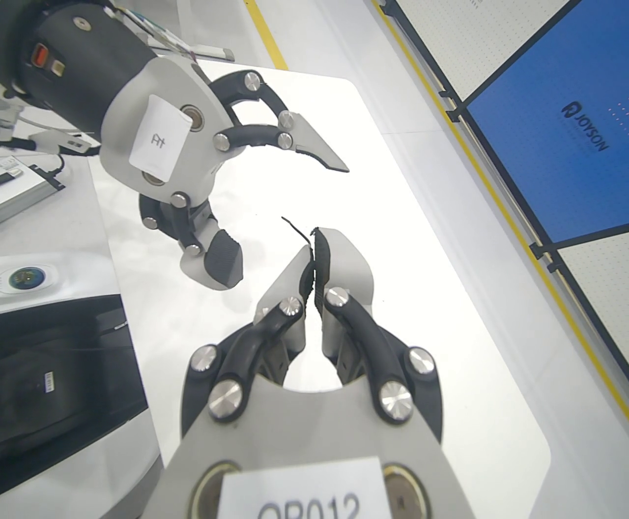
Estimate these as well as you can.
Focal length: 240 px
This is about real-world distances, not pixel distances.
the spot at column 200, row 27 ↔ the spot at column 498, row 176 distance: 254.3 centimetres
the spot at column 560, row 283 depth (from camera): 180.9 centimetres
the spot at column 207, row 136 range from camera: 11.6 centimetres
